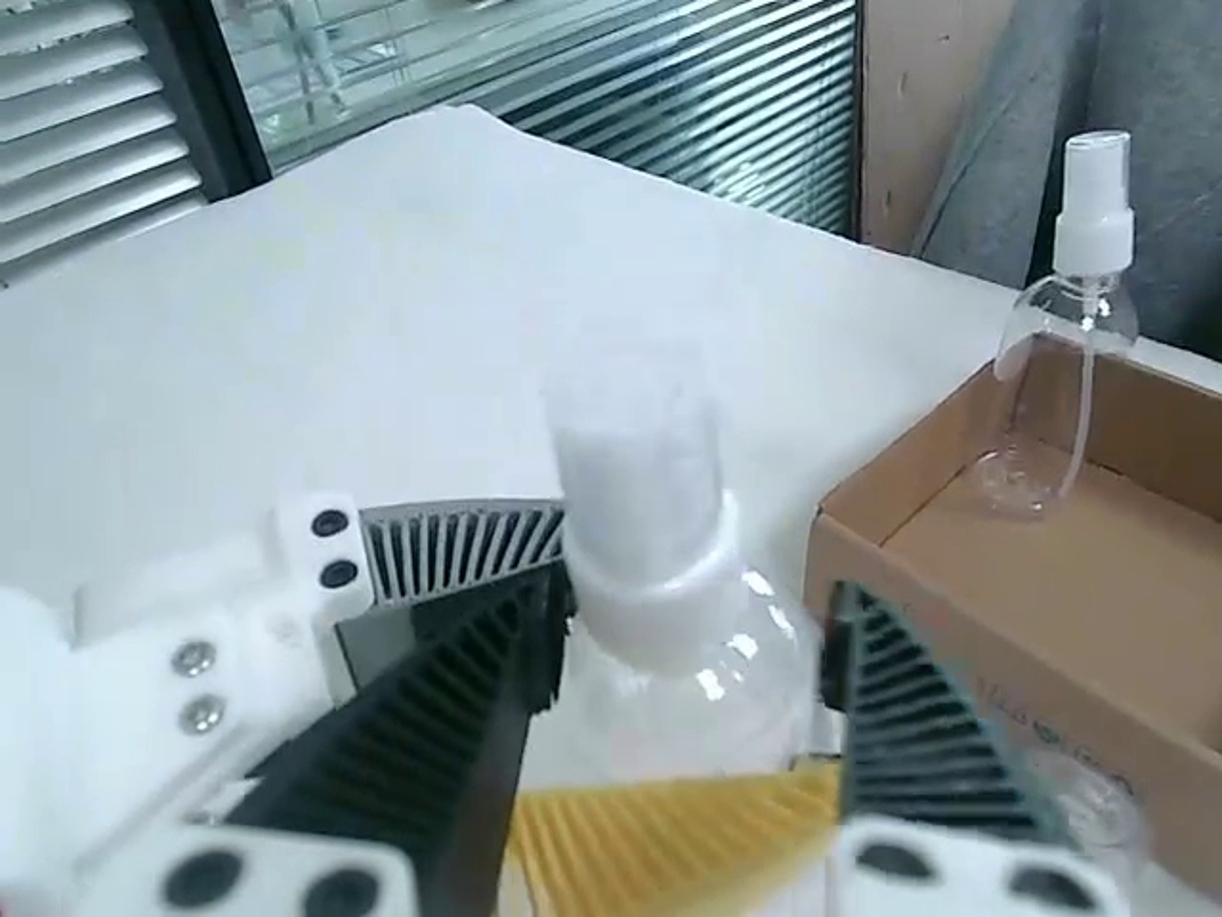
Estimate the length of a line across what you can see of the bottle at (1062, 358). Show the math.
True size ≈ 14.5 cm
Edge pixels: (1010, 514), (1128, 162)
Apparent size = sqrt((1128 - 1010)^2 + (514 - 162)^2) = 371 px
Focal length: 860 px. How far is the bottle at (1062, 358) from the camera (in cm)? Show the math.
Distance = focal length * true size / apparent size = 860 * 14.5 / 371 = 33.6 cm
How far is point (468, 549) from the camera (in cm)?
15.2
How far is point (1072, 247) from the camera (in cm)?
30.1
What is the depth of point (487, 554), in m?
0.152
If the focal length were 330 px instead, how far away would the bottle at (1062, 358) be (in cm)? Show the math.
Distance = focal length * true size / apparent size = 330 * 14.5 / 371 = 12.9 cm
